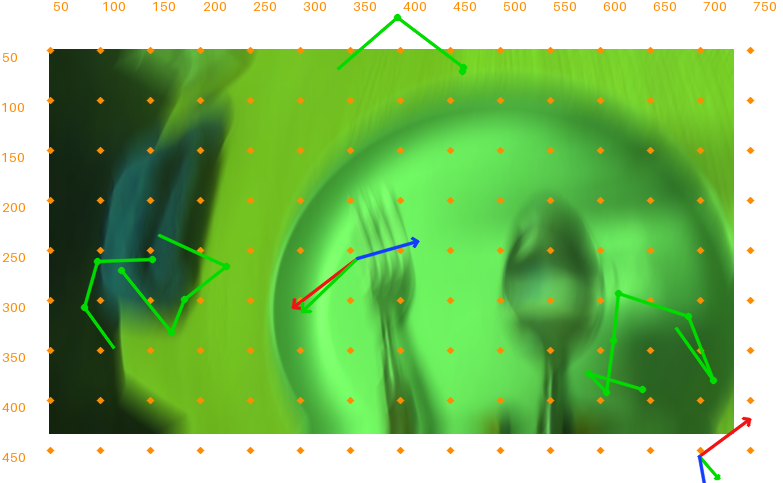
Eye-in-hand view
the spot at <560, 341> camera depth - 5.2in
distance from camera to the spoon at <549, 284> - 5.4in
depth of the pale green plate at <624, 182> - 5.2in
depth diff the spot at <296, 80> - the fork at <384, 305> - 4.7in
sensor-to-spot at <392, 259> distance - 7.4in
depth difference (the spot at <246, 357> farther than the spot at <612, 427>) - 5.0in
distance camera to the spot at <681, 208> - 4.4in
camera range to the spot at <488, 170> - 6.9in
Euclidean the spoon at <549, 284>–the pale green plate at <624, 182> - 2.2in
